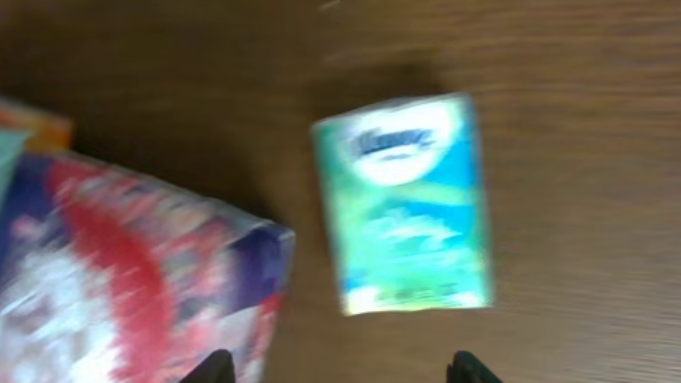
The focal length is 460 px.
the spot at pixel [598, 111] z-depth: 6.7 in.
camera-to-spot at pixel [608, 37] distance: 6.6 in.
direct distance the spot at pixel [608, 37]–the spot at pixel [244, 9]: 5.8 in.
